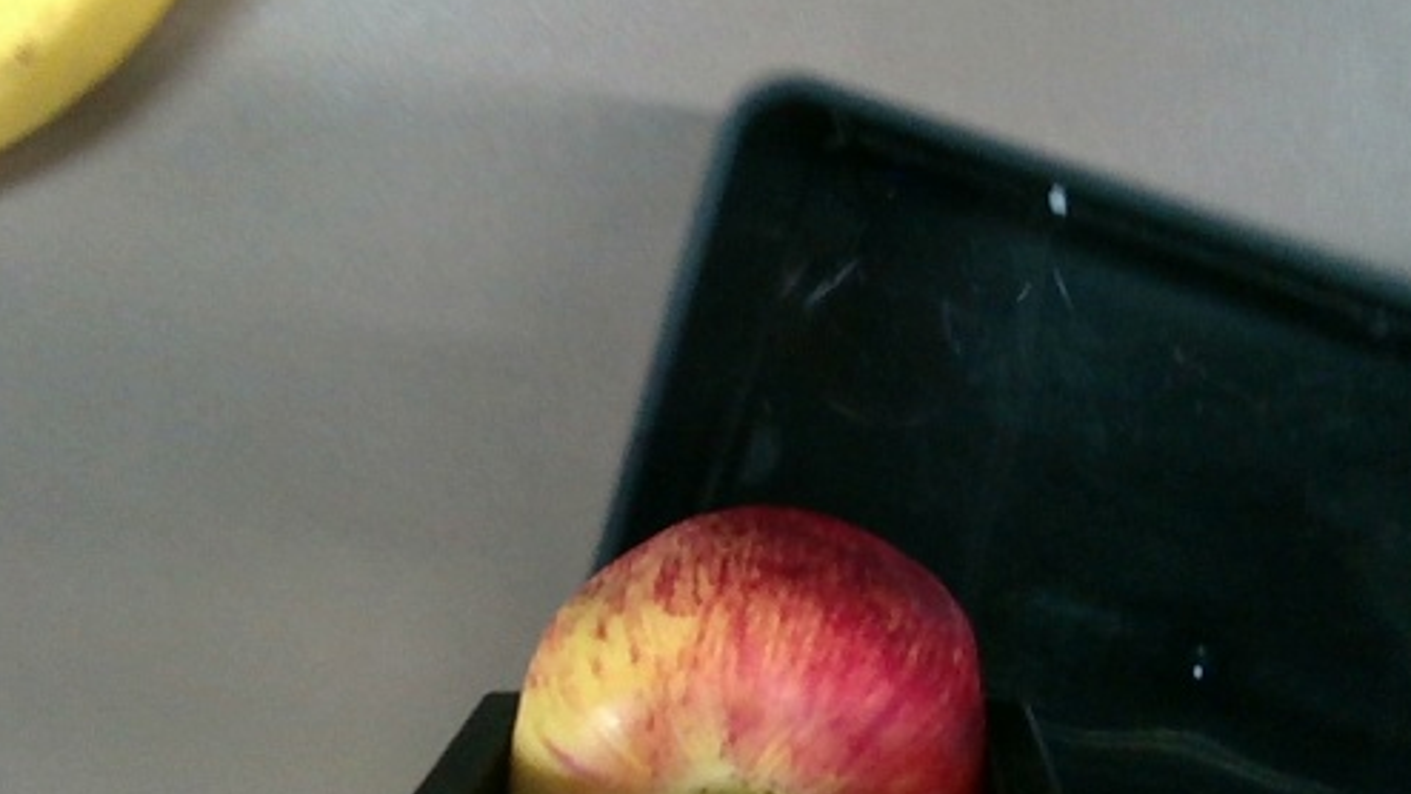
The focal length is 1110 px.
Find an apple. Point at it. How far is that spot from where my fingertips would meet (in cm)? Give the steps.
Where the fingertips would meet: at (753, 784), depth ≈ 16.4 cm
Apple: at (746, 746), depth ≈ 13.0 cm
Ahead = object depth − fingertip depth = 13.0 − 16.4 = -3.4 cm
Right of the fingertips ≈ 0.1 cm
Down from the fingertips ≈ -1.7 cm
Total distance = √(ahead² + right² + down²) = √((-3.4)² + 0.1² + (-1.7)²) = 3.8 cm
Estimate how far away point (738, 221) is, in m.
0.248
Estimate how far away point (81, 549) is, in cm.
35.1
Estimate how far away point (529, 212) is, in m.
0.312
